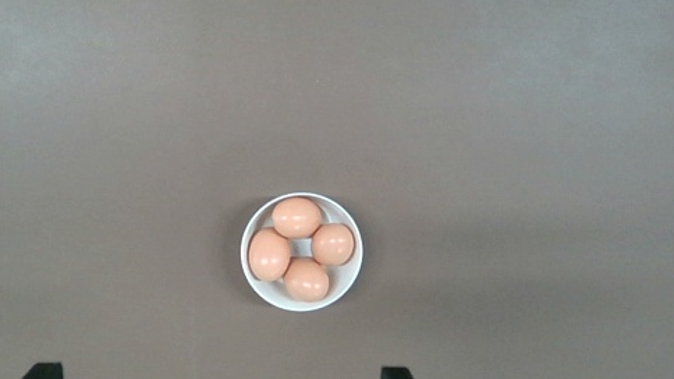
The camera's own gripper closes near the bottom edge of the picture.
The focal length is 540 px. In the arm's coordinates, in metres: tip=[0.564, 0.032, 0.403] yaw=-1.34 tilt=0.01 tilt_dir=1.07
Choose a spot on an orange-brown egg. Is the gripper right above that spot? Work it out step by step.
Orange-brown egg: at (307, 280)
Where the gripper would land: (252, 197)
Error right in the image ≈ 0.054 m
Error up in the image ≈ -0.080 m
Image right, in the arm's axes = (cos(yaw), sin(yaw)) = (cos(-1.34), sin(-1.34)) = (0.229, -0.973)
Image up, in the arm's axes = (-sin(yaw), cos(yaw)) = (0.973, 0.229)
Move = error right · image right + error up · image up = 0.054 · (0.229, -0.973) + (-0.080) · (0.973, 0.229) = (-0.065, -0.071) m
Goal = tip + move = (0.564, 0.032) + (-0.065, -0.071) = (0.499, -0.039) m
Distance to move = √((-0.065)² + (-0.071)²) = 0.096 m
Lined up (within 0.02 m)? 0.096 ≥ 0.02, so no
